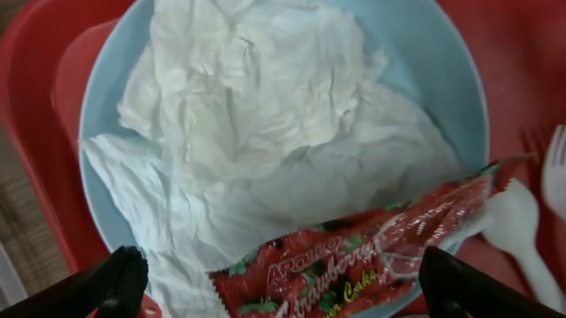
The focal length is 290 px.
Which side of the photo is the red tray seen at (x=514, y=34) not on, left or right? Left.
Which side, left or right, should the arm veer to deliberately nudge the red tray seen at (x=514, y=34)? Right.
